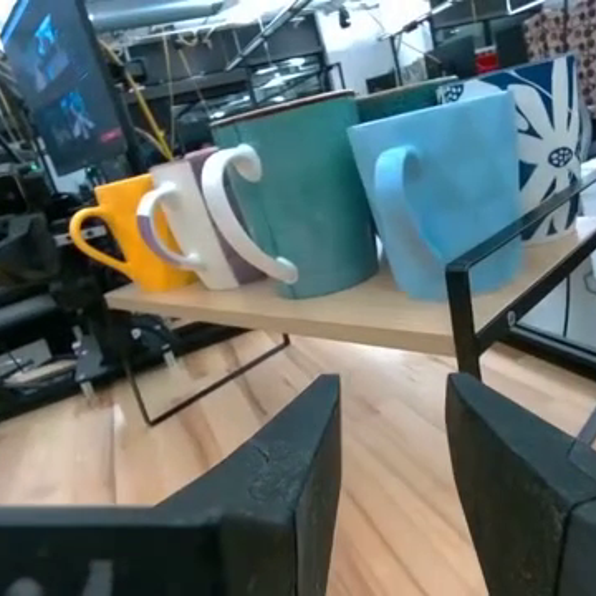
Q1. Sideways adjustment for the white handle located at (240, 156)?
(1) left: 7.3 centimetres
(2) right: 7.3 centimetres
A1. (1)

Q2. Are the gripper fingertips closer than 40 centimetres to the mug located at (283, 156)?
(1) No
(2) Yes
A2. (2)

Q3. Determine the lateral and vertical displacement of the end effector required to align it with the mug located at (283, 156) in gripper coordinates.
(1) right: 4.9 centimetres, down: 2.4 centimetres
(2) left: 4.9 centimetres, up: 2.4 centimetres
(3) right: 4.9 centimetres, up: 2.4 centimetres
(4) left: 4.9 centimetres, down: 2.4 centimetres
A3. (2)

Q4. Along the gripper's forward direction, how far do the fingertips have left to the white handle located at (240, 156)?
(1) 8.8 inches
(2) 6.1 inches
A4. (1)

